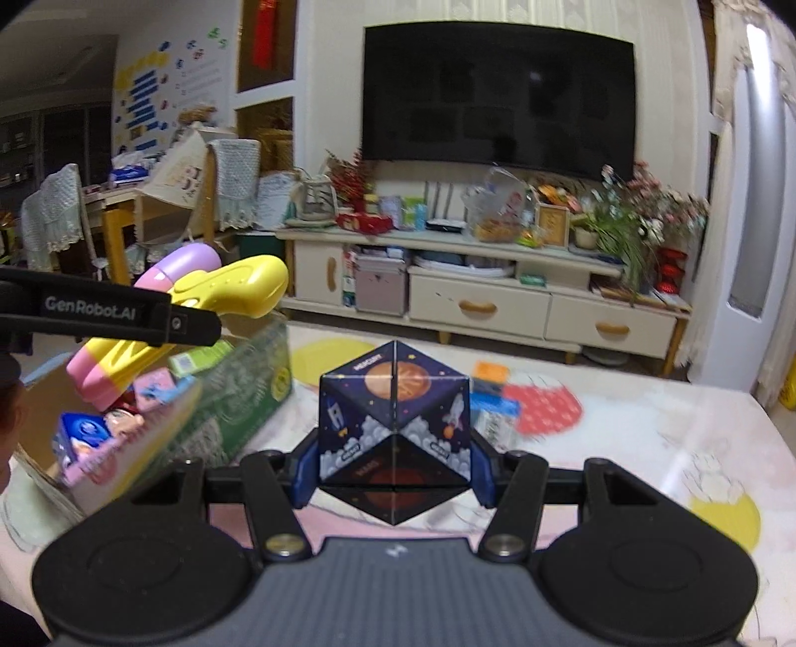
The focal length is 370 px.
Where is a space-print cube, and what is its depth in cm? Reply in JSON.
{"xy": [393, 416], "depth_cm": 10.7}
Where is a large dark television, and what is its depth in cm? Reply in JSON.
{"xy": [482, 93], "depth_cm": 119.3}
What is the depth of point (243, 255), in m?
1.605
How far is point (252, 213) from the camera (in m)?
1.567
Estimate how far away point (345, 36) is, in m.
1.239
